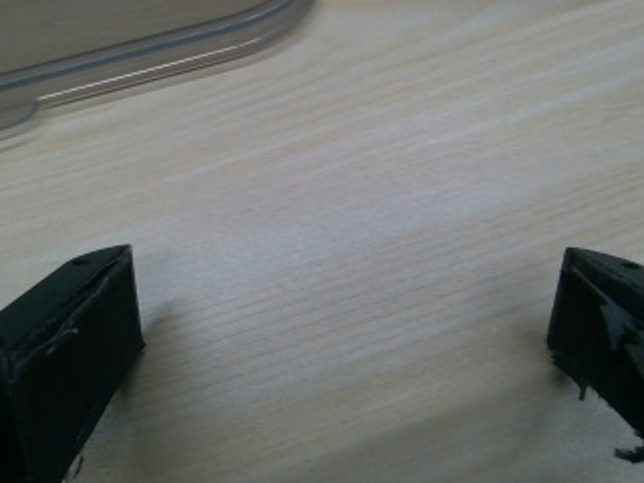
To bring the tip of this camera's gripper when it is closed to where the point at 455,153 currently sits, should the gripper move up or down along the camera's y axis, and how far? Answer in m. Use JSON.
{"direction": "up", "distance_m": 0.032}

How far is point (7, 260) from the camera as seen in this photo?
4.14 inches

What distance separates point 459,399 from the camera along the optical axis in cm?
9.4

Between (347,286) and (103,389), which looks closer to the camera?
(103,389)

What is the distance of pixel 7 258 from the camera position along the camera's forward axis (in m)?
0.10

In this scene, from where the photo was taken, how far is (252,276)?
10.5 cm

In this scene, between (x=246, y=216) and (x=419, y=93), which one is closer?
(x=246, y=216)

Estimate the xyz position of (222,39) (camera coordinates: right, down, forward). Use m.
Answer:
(-0.031, -0.063, 0.135)

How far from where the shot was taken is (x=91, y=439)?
89 millimetres

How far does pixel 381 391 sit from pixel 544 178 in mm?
73

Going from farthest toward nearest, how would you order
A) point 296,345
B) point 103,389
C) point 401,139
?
point 401,139 > point 296,345 > point 103,389

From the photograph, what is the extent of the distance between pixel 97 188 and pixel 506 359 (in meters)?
0.11

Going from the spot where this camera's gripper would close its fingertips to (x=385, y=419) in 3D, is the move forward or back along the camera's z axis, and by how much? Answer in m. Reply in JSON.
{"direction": "back", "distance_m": 0.022}

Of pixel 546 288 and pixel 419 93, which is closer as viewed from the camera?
pixel 546 288

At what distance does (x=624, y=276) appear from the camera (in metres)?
0.07

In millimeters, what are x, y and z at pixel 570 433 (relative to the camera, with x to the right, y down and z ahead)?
(51, 40, 92)

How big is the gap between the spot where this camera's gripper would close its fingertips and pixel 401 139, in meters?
0.04

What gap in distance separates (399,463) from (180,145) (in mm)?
97

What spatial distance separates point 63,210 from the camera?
0.11m

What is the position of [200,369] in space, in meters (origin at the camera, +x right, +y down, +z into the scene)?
(-0.027, 0.028, 0.095)

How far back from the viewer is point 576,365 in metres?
0.08

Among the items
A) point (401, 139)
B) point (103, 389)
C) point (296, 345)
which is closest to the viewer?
point (103, 389)

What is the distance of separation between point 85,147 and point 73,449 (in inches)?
3.37

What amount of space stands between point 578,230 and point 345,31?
0.09 metres

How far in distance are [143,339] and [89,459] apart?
2.6 centimetres

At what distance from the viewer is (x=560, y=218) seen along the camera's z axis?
0.12m

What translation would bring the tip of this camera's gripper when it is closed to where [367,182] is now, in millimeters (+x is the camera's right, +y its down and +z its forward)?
(7, -23, 4)
